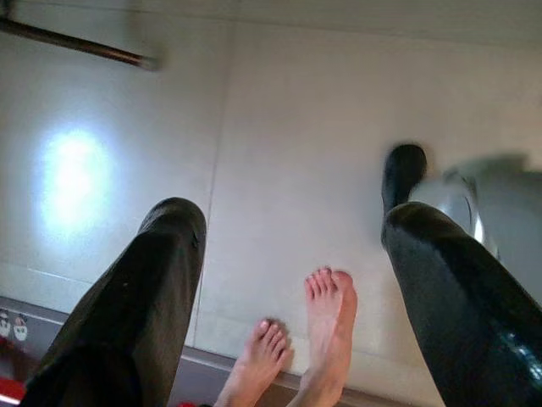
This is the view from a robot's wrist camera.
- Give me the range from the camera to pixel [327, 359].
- About 0.564 m
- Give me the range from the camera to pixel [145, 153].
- About 0.681 m
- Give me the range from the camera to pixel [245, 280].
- About 0.684 m
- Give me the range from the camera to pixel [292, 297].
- About 0.672 m
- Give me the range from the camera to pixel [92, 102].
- About 0.688 m
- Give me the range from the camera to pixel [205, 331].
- About 0.718 m
